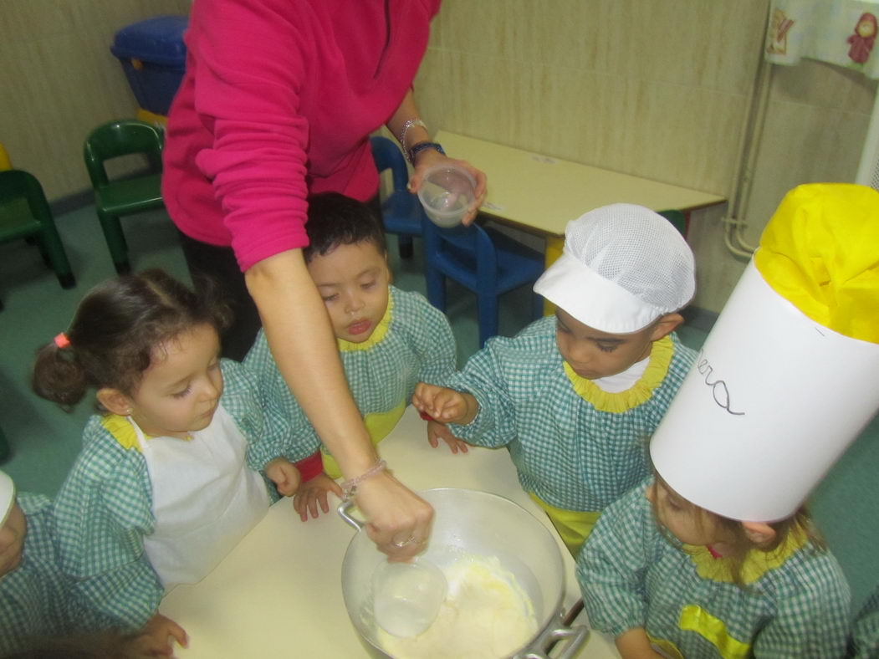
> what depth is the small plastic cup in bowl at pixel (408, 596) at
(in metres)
1.19 metres
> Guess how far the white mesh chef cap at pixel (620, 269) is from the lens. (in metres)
1.25 metres
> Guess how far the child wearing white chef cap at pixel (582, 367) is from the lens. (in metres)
1.35 metres
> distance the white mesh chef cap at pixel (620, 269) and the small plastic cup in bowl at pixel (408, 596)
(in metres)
0.50 metres
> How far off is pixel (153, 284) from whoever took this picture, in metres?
1.33 metres
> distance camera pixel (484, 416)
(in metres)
1.42 metres
